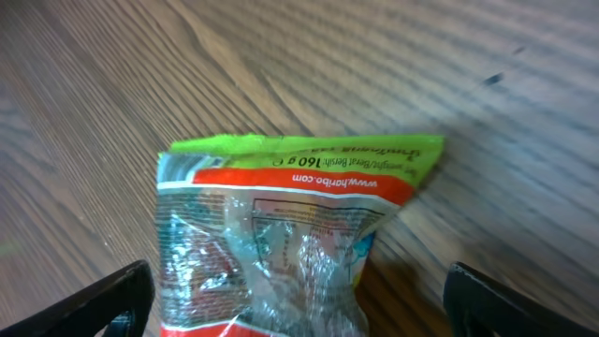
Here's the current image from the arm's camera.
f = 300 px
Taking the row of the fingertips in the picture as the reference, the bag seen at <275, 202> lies above it.
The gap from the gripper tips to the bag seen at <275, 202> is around 2.9cm.
